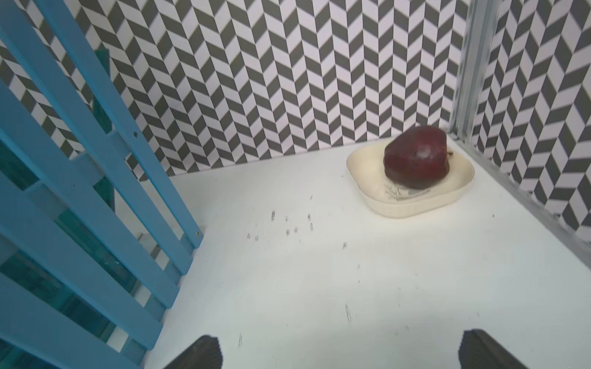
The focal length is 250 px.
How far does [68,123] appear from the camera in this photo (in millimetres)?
184

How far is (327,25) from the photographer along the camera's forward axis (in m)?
0.39

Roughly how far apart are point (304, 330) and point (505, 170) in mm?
401

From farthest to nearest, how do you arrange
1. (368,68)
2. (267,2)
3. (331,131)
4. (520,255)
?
1. (331,131)
2. (368,68)
3. (267,2)
4. (520,255)

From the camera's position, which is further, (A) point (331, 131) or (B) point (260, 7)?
(A) point (331, 131)

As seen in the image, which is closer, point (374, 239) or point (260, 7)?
point (374, 239)

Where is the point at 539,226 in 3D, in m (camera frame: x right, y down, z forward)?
(0.271, 0.043, 0.249)

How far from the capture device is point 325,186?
0.37 meters

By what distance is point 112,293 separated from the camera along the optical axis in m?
0.19

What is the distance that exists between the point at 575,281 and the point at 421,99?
1.125 feet

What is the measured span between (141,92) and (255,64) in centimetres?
19.9

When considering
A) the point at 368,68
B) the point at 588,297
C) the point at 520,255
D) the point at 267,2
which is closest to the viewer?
the point at 588,297

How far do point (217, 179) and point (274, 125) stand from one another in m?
0.14

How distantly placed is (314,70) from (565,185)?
1.264 feet

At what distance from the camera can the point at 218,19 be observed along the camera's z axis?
392 millimetres

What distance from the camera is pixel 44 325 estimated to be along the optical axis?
14.7cm

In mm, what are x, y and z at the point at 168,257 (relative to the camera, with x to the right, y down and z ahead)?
(-133, 73, 267)

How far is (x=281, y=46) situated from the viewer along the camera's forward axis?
1.344 ft

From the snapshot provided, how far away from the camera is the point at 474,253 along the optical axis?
0.24 meters

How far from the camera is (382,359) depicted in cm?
17.9

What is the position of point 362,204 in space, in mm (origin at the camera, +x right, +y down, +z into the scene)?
(92, 26, 323)

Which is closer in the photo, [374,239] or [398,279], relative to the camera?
[398,279]

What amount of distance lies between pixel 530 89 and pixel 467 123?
0.12 m
